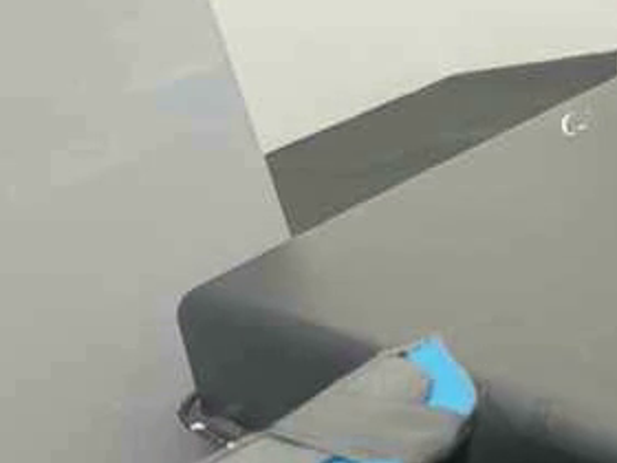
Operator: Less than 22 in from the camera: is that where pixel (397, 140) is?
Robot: No.
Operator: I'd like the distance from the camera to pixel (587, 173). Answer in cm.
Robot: About 33.0 cm.
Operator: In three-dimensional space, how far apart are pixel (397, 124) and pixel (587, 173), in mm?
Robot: About 720 mm.
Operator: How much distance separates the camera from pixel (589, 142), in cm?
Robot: About 36.0 cm.
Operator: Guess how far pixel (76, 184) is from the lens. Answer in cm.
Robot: About 33.3 cm.
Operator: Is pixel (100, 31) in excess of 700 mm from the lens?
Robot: No.
